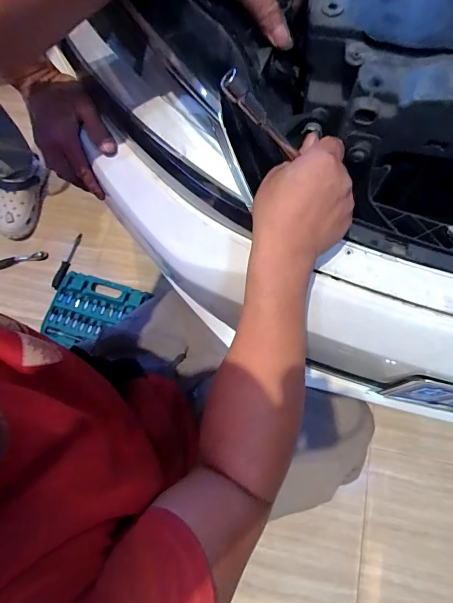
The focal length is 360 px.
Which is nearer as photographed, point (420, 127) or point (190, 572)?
point (190, 572)

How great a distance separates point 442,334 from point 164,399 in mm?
387

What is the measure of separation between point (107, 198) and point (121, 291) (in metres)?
0.505

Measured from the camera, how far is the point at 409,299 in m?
0.352

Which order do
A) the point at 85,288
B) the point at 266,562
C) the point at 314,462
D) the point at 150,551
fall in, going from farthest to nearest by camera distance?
the point at 85,288 → the point at 266,562 → the point at 314,462 → the point at 150,551

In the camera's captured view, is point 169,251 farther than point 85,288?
No

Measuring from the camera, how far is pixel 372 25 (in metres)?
0.293

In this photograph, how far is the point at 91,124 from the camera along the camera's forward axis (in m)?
0.445

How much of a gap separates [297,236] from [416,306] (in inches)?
6.26

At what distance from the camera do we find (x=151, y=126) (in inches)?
15.88

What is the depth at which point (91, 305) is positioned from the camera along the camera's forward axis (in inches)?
38.45

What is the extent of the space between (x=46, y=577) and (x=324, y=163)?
0.312 meters

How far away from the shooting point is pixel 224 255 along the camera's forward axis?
0.404 meters

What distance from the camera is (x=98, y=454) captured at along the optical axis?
11.06 inches

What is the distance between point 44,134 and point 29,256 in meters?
0.667

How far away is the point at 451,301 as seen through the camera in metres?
0.346

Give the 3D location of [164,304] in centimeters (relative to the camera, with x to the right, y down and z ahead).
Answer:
(-12.7, 0.6, 75.0)

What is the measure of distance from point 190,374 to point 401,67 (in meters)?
0.528

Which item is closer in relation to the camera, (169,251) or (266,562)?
(169,251)

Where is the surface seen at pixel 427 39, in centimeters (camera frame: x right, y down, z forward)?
(16.2, -21.1, 28.3)

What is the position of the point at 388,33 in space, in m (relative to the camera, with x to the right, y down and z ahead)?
(0.133, -0.219, 0.289)

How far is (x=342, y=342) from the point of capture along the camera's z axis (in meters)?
0.401

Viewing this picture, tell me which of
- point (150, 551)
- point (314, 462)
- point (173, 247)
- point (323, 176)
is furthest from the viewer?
point (314, 462)
